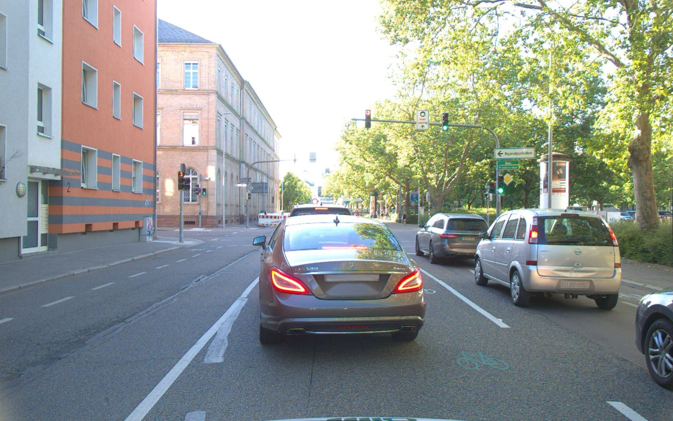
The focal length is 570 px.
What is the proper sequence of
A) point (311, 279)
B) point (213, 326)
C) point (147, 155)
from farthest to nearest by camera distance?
point (147, 155) > point (213, 326) > point (311, 279)

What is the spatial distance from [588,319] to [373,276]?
436cm

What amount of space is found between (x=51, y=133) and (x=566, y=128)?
41.8 meters

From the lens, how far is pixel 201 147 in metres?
44.1

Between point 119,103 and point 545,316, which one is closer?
point 545,316

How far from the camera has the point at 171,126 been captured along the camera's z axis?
145ft

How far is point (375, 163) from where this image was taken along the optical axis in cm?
6803

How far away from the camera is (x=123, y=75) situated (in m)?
22.9

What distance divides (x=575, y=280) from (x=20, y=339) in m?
7.95

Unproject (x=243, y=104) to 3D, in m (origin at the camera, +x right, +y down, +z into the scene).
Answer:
(-9.89, -9.81, 56.61)

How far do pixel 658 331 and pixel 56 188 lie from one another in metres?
17.4

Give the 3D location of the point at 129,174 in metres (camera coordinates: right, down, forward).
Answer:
(-8.87, -1.30, 23.62)

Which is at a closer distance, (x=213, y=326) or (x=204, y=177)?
(x=213, y=326)

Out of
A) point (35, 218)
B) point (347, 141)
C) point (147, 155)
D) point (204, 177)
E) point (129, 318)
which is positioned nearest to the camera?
point (129, 318)

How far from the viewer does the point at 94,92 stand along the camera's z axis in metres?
20.4

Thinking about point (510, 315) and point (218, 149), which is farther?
point (218, 149)

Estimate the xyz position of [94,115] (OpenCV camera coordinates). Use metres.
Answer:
(-8.81, -3.11, 20.11)

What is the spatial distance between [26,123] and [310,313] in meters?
13.4

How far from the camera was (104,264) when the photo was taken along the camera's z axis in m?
15.7

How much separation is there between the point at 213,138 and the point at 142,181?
19.1 m

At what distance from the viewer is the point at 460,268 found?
50.8ft

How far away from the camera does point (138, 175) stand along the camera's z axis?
25431mm

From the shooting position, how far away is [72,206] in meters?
18.4
